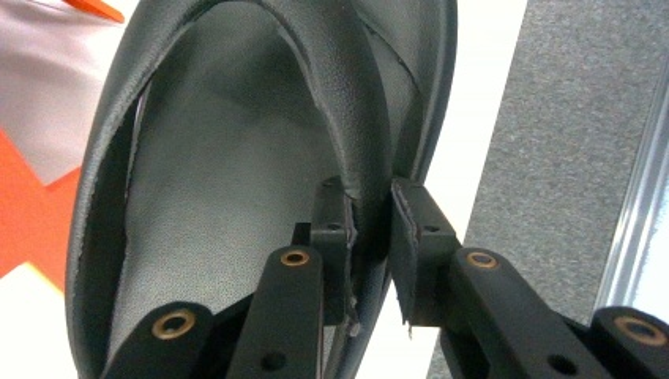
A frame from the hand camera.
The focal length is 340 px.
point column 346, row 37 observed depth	0.088 meters
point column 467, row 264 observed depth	0.070 meters
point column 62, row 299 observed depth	0.265 meters
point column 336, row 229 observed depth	0.080 meters
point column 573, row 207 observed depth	0.935 meters
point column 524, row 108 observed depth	0.940 meters
